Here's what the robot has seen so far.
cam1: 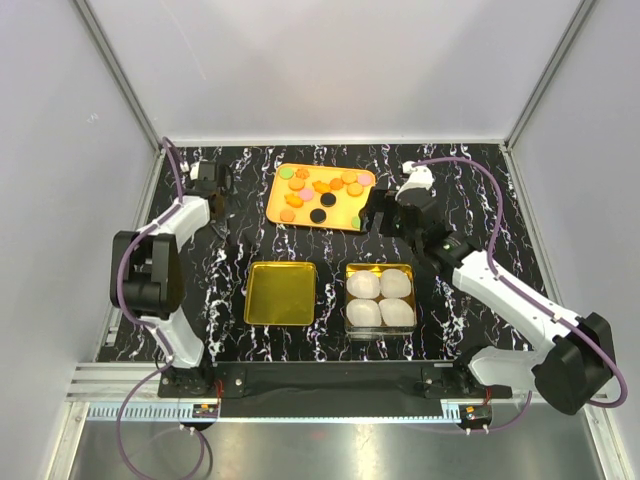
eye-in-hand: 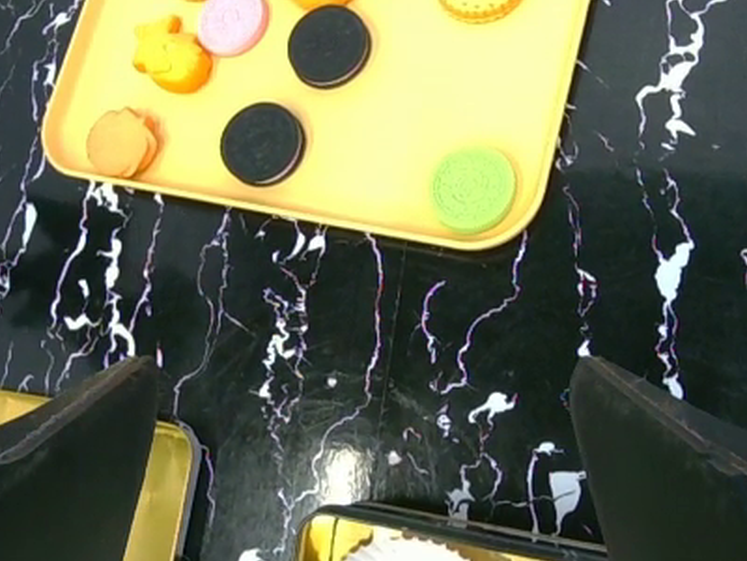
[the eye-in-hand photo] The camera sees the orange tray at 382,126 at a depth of 0.389 m.
